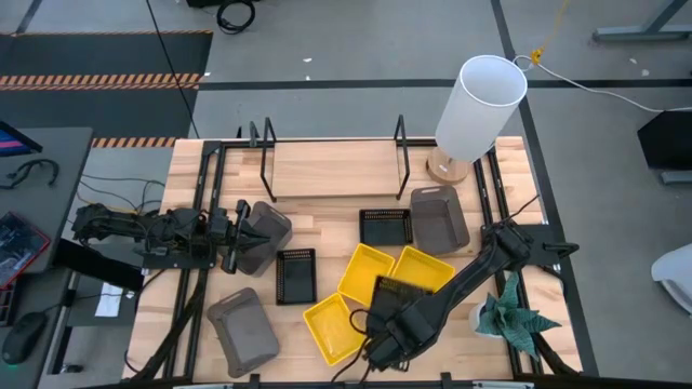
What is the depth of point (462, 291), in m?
0.603
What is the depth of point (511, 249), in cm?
66.9
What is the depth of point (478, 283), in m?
0.604
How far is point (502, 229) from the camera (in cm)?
68.2
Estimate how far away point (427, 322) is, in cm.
58.2
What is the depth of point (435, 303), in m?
0.597
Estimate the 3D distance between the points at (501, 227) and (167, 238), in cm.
76.4
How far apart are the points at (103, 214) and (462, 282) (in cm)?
84.7
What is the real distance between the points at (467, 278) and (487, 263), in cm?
4.5
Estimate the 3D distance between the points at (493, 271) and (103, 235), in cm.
95.3
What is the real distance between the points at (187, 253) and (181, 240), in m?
0.063
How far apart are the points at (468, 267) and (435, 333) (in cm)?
13.0
